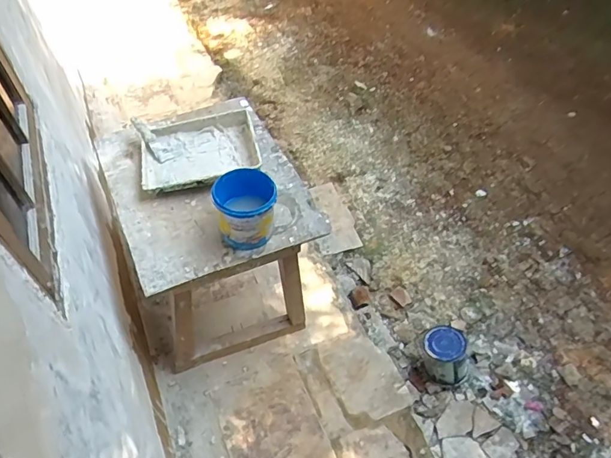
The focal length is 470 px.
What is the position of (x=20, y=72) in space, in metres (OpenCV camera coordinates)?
(-0.740, -0.407, 1.204)

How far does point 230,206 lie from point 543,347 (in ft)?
4.649

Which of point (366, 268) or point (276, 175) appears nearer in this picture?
point (276, 175)

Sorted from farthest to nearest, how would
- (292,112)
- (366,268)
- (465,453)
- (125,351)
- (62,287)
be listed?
(292,112) > (366,268) > (465,453) > (125,351) > (62,287)

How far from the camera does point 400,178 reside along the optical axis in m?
2.461

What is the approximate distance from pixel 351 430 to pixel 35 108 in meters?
1.327

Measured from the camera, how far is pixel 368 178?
2.431 m

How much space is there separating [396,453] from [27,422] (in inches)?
46.86

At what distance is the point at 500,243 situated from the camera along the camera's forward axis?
223.4cm

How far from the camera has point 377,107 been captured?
2.815 meters

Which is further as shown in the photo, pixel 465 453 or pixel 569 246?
pixel 569 246

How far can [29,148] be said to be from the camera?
1034mm

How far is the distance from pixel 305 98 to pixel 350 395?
1.875 metres

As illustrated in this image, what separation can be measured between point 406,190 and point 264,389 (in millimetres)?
1268

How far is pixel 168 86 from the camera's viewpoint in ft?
8.782

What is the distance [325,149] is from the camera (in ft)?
8.461

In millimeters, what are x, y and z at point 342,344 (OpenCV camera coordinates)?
(130, 406, 1668)

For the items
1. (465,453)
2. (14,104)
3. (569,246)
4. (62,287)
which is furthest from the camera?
(569,246)

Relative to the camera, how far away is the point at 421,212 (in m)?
2.298

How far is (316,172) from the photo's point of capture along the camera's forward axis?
2.458 metres

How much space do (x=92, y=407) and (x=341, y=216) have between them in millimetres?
1579

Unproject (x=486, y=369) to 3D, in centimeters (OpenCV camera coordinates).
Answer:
(68.9, 53.4, 181.9)

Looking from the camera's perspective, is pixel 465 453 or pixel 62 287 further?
pixel 465 453
